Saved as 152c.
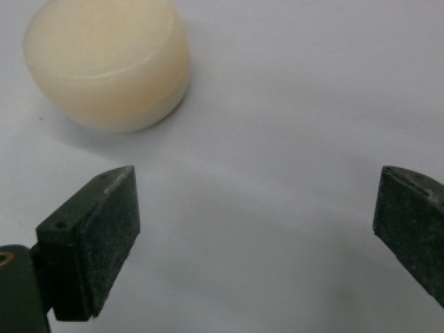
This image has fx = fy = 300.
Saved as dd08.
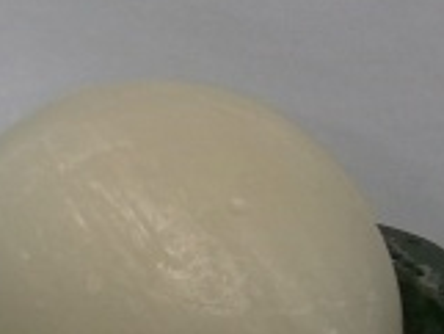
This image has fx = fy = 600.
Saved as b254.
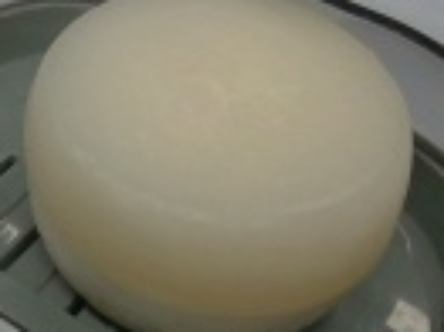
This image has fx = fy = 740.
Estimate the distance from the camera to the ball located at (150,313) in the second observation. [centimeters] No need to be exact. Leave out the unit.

7

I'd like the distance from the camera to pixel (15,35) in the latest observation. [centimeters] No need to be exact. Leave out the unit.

17

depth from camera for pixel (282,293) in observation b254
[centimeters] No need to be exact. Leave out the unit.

12

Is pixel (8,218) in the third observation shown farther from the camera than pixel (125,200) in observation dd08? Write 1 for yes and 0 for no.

1

